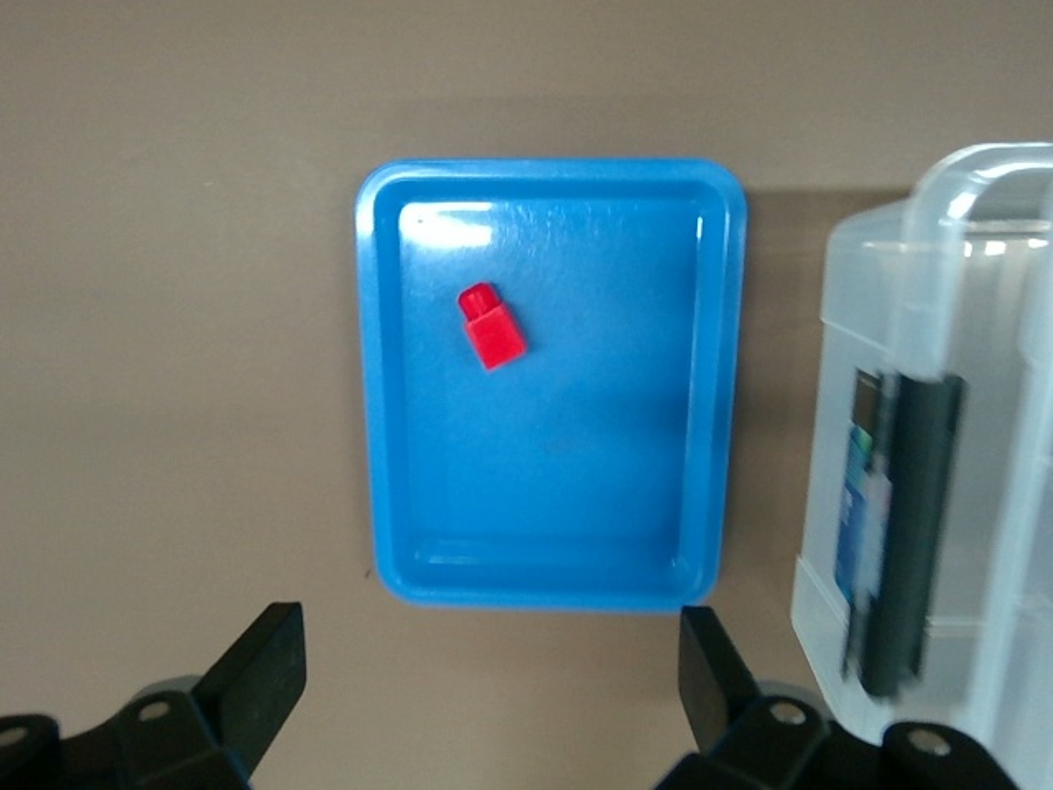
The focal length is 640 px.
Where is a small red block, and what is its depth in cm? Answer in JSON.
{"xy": [491, 326], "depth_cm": 44.8}
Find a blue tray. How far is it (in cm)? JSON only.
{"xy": [382, 413], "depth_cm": 47.0}
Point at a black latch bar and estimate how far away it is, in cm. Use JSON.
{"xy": [904, 527], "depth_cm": 31.9}
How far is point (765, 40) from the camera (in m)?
0.420
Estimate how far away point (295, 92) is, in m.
0.439
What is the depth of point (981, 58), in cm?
41.8
